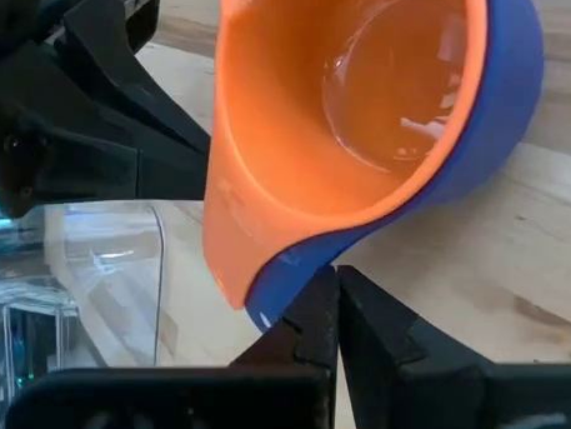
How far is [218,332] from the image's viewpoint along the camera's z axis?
25.6 centimetres

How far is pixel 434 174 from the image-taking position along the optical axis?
0.08 meters

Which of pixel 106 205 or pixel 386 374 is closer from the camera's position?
pixel 386 374

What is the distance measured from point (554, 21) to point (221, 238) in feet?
0.39

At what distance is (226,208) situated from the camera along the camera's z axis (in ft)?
0.43

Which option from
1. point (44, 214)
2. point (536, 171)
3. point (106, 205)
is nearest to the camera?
point (536, 171)

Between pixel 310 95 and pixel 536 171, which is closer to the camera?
pixel 536 171

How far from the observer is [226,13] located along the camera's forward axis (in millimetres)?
121

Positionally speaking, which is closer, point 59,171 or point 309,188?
point 309,188

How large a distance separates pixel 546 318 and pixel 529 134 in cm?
5.5

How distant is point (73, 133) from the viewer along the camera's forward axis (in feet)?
0.41

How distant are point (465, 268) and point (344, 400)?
8.9cm

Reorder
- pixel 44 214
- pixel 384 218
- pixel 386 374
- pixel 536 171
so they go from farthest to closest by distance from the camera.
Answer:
1. pixel 44 214
2. pixel 536 171
3. pixel 384 218
4. pixel 386 374

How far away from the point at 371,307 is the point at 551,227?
73 millimetres

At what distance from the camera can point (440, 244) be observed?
14.1 centimetres

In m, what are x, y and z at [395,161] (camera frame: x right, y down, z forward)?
(0.037, -0.018, 0.136)

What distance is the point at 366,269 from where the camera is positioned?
16.6cm

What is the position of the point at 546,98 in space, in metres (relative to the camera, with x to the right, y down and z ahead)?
(0.074, -0.033, 0.112)

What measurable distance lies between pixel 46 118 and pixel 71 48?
0.03 metres

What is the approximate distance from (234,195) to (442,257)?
7.5 cm

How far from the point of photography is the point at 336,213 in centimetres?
10.6

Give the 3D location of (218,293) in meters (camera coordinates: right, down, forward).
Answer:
(-0.041, 0.048, 0.251)

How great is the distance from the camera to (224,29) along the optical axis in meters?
0.12
